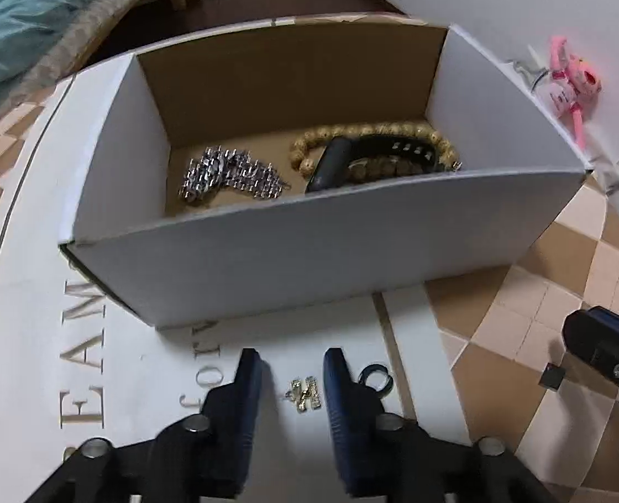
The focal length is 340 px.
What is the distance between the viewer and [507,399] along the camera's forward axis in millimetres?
118

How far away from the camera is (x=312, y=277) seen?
4.68 inches

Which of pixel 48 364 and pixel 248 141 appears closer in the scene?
pixel 48 364

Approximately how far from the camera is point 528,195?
9.9 centimetres

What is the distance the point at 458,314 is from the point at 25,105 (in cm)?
44.9

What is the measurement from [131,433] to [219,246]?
0.091 meters

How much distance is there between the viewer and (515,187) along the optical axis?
0.094 metres

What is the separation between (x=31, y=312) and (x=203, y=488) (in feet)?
0.482

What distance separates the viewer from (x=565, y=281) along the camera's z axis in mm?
148

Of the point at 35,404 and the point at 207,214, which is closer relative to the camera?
the point at 207,214

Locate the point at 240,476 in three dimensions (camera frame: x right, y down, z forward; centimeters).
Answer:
(-1.5, 5.2, 6.5)

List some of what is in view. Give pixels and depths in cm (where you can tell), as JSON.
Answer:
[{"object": "white cardboard box", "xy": [332, 248], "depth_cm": 10.4}, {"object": "silver chain", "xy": [231, 173]}, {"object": "gold bead necklace", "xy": [441, 146]}, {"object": "small gold earring", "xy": [304, 394], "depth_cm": 12.2}, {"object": "black ring", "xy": [375, 376]}, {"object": "black strap", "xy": [343, 160], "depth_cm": 13.8}]

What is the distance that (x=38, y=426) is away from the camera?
104mm

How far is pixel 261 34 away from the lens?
144mm

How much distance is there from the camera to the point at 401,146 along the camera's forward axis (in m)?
0.162

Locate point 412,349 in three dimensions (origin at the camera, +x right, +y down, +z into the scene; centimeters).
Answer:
(4.3, 4.0, 13.2)

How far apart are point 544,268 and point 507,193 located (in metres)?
0.089
